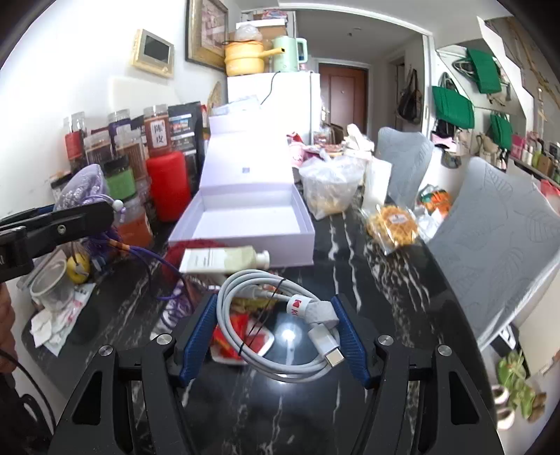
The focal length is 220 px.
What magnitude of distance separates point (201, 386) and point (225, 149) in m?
0.539

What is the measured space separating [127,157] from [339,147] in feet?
1.892

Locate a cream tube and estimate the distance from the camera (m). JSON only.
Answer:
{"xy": [224, 261], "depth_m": 0.238}

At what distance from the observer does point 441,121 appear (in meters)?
1.264

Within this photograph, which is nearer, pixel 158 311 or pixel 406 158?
pixel 158 311

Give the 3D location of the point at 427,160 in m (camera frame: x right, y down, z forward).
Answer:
(0.501, -0.260, 0.547)

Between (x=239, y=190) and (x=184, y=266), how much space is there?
0.981 ft

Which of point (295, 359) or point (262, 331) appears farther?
point (262, 331)

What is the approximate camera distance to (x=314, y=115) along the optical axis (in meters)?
1.026

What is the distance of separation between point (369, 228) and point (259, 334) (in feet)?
0.976

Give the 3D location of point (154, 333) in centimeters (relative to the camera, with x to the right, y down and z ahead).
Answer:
(-14.8, 11.4, 21.5)

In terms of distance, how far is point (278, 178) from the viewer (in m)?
0.486

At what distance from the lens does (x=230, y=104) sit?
0.669 m

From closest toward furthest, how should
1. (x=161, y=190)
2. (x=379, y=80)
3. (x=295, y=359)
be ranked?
1. (x=295, y=359)
2. (x=161, y=190)
3. (x=379, y=80)

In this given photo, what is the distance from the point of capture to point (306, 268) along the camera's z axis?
12.87 inches

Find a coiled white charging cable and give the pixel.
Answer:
(280, 332)

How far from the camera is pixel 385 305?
0.841 feet

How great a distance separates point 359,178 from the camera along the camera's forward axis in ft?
1.414

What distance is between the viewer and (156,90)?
536 mm
